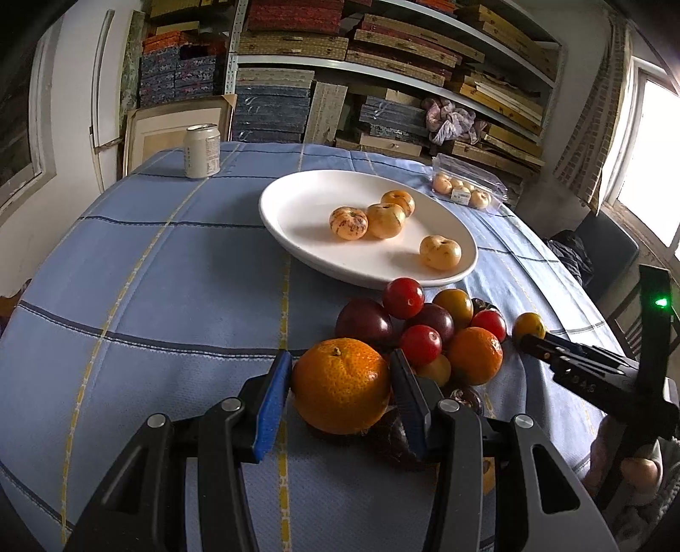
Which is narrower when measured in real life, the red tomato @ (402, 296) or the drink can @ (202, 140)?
red tomato
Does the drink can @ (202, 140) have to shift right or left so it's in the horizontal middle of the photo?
right
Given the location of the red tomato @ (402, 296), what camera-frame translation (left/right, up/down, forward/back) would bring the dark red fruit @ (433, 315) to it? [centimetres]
left by 2.6, up by 1.4, back by 0.9
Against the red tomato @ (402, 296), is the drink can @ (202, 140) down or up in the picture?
up
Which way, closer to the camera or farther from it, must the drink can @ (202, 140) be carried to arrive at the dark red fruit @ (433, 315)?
closer
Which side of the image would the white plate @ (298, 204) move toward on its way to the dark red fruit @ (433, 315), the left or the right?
right
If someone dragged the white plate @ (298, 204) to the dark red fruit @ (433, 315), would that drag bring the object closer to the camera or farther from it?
closer
